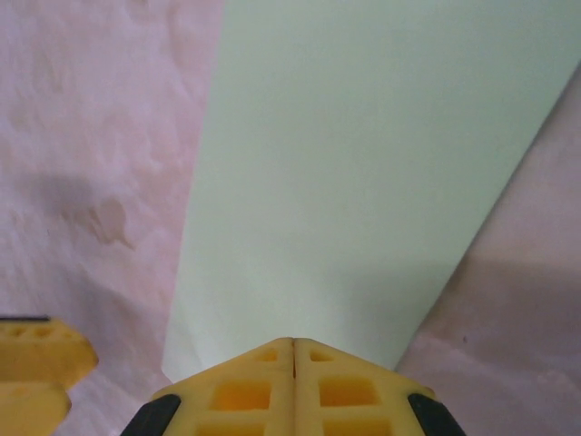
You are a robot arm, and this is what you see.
**Question:** I wonder if the point at x=281, y=166 is further away from the camera than the point at x=16, y=279.
**Answer:** no

**Question:** The point at x=393, y=31 closer than the point at x=39, y=396?
**Answer:** yes

**Question:** Find the distance between the point at x=288, y=227 and the camera. No need to be exact. Don't use digits.
**Answer:** one hundred twenty millimetres

**Question:** Does the point at x=451, y=272 sit beyond the 230 millimetres mark from the camera?
**Answer:** no

**Question:** What distance separates the point at x=480, y=87 from the camera? No need to be exact. Don't use digits.
**Answer:** seventy-nine millimetres

**Question:** Measure how far the point at x=393, y=31 and the point at x=39, y=396 are from each other. No need to be exact. Don't use digits.
**Answer:** one hundred seventy-seven millimetres

